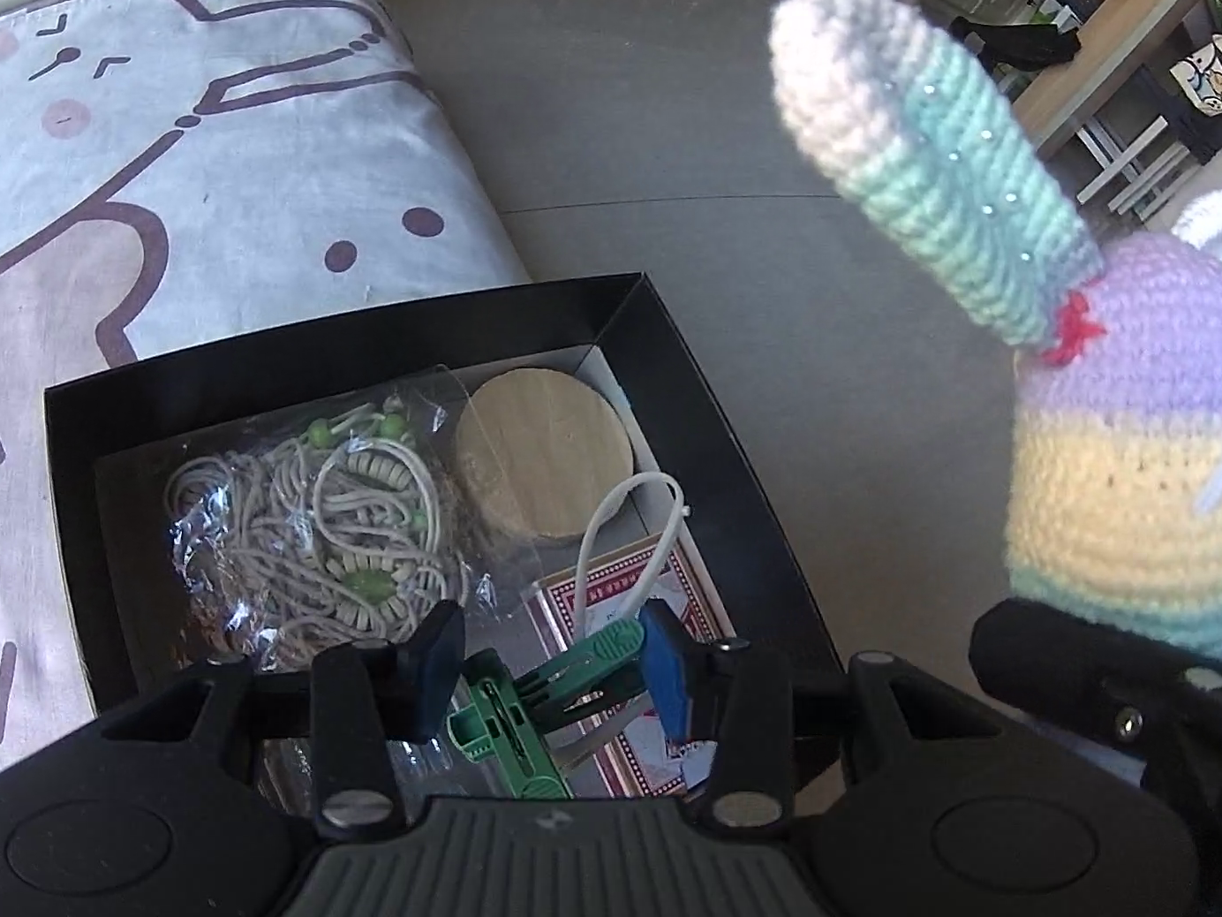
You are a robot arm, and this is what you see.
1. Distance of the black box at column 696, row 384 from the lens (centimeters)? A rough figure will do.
I'd say 21 cm.
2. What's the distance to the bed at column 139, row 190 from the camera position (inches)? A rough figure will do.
10 in from the camera.
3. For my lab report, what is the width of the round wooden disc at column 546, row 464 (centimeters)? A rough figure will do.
6 cm wide.
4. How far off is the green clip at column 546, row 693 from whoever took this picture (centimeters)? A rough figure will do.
The green clip at column 546, row 693 sits about 14 cm away.
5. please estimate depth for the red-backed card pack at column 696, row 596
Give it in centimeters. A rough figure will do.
The camera is 23 cm from the red-backed card pack at column 696, row 596.
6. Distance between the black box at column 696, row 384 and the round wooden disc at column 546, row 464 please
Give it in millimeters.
They're about 60 mm apart.
